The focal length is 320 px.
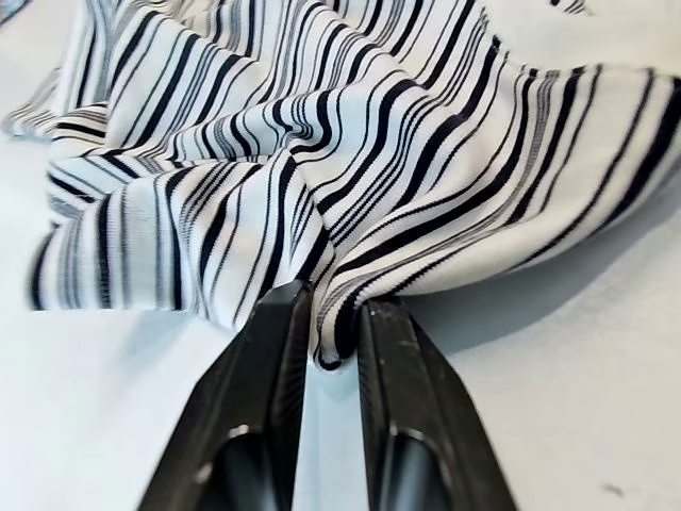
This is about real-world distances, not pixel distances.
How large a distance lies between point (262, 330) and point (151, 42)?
7.04 inches

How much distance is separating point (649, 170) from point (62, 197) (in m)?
0.21

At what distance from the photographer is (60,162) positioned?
0.15 meters

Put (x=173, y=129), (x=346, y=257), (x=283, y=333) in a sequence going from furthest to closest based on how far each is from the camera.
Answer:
(x=173, y=129)
(x=346, y=257)
(x=283, y=333)

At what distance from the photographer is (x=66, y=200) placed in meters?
0.14

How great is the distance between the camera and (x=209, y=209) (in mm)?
113

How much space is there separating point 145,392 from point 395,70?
0.497 ft

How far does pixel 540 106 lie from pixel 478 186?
0.100 feet

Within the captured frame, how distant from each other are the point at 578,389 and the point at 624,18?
0.373ft

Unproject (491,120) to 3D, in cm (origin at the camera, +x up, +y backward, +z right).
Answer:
(4.9, -10.4, 4.7)

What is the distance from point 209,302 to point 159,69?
0.13 m

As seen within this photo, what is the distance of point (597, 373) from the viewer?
3.15 inches

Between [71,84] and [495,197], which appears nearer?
[495,197]

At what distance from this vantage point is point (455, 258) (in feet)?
0.26

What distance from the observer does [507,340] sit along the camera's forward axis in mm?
87

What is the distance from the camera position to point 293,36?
15.4 centimetres

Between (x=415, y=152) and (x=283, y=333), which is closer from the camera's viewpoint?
(x=283, y=333)

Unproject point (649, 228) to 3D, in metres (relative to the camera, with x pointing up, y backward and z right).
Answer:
(0.012, -0.084, 0.081)

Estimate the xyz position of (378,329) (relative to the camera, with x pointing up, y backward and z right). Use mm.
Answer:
(-12, -69, 8)

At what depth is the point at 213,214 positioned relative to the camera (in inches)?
4.42

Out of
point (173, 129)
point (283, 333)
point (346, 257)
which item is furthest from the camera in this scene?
point (173, 129)

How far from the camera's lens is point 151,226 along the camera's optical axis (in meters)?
0.11

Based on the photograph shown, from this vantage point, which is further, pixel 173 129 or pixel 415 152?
pixel 173 129
